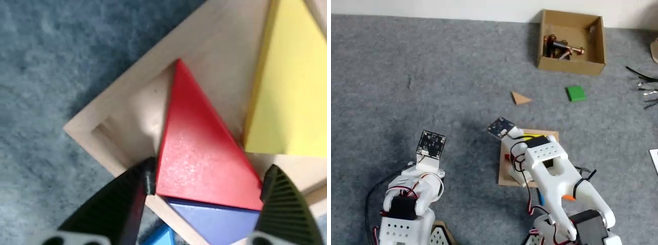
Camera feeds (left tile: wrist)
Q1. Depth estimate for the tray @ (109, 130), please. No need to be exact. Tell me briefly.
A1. The tray @ (109, 130) sits about 11cm away.

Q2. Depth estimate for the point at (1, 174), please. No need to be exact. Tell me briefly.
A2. The point at (1, 174) sits about 13cm away.

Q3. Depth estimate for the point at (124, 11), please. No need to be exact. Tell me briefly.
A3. The point at (124, 11) sits about 9cm away.

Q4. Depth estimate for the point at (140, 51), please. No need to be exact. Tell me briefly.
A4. The point at (140, 51) sits about 10cm away.

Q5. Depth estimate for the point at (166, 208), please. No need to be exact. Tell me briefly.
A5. The point at (166, 208) sits about 13cm away.

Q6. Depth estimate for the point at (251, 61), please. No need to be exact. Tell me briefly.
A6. The point at (251, 61) sits about 10cm away.

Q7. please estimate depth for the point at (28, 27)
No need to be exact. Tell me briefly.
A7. It's about 10cm away.

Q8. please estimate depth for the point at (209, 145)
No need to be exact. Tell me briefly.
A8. Roughly 11cm.

